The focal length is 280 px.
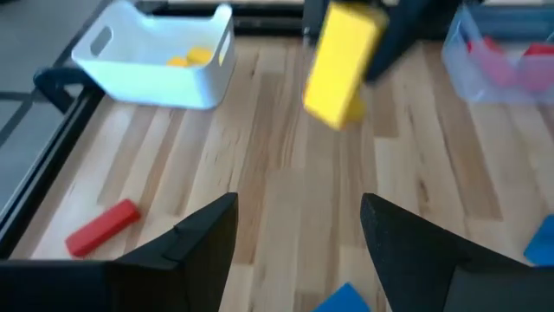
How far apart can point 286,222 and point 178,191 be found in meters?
0.14

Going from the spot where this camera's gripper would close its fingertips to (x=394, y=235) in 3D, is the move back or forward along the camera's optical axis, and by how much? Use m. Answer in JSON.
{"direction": "back", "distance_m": 0.026}

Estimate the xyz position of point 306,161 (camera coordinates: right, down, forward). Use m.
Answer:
(0.035, 0.004, 0.351)

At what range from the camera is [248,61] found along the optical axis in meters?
0.46

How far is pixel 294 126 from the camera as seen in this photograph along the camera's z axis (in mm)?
381

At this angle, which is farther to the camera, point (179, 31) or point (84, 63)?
point (179, 31)

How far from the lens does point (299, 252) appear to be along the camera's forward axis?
0.29m

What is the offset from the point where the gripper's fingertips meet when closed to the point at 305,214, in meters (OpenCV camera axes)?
(0.019, 0.043, 0.205)

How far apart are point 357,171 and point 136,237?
10.42 inches

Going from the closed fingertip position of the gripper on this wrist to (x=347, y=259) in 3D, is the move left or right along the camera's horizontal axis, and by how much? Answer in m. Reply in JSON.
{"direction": "right", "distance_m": 0.060}

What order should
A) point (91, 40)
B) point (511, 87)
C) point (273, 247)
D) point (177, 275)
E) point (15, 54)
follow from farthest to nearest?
point (15, 54) > point (91, 40) > point (511, 87) > point (273, 247) > point (177, 275)

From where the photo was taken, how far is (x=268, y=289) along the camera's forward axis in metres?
0.28

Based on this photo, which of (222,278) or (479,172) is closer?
(222,278)

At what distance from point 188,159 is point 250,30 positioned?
268 mm

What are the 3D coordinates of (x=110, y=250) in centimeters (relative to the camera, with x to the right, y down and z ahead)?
(-18.4, 10.0, 30.4)

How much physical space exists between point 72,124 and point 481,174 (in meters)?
0.53

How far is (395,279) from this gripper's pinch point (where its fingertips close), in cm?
4.0

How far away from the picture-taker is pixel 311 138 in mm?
369

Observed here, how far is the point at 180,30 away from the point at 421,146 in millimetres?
397

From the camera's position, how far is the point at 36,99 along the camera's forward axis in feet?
5.49

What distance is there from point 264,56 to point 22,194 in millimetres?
374

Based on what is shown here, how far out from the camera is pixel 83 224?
322mm

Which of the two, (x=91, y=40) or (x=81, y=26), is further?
(x=81, y=26)

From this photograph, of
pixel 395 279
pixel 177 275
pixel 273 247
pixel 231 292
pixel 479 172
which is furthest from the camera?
pixel 479 172

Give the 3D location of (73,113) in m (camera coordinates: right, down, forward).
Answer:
(-0.293, -0.064, 0.394)

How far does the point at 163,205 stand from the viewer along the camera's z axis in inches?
12.95

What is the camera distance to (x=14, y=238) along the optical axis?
0.31 meters
